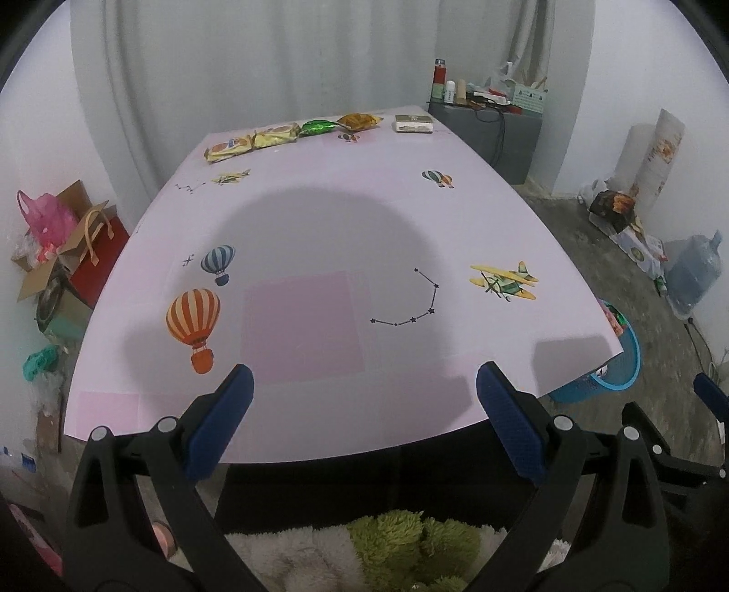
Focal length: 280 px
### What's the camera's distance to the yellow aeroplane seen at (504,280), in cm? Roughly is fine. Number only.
24

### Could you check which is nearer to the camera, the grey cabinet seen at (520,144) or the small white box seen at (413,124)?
small white box

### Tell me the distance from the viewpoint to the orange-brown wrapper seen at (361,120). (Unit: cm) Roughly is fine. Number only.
48

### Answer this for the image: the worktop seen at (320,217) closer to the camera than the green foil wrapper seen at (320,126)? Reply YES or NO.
YES

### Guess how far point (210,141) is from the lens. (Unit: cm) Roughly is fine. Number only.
56

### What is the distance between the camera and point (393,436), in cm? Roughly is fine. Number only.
16

